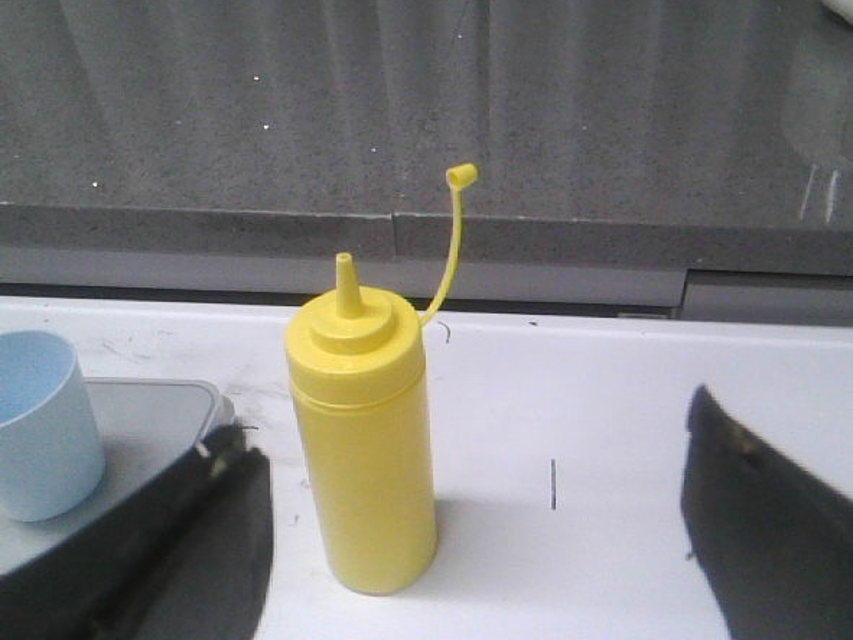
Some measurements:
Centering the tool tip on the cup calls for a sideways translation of twenty centimetres left.
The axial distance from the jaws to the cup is twenty centimetres.
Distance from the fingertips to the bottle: eighteen centimetres.
